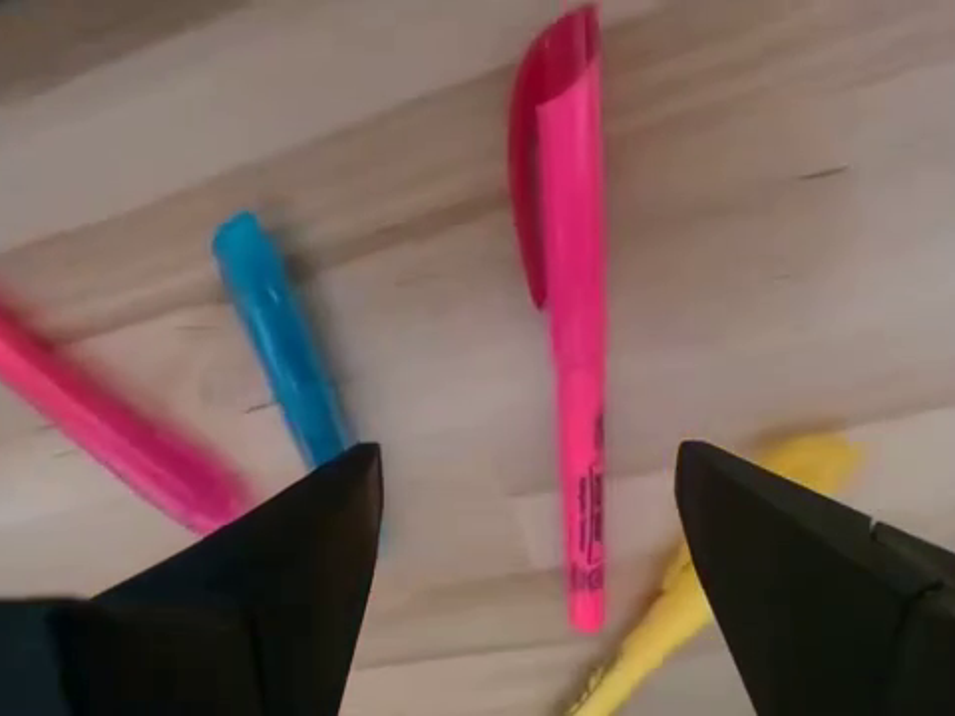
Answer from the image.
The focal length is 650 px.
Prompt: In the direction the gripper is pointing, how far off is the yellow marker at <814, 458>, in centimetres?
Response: 2.6 cm in the pointing direction.

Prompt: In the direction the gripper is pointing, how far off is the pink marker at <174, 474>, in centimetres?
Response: 4.0 cm in the pointing direction.

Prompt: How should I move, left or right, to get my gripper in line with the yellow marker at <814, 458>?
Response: For the yellow marker at <814, 458>, it's right.

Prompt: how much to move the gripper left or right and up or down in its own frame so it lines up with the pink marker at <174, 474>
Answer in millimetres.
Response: Move the gripper 84 mm left and 23 mm down.

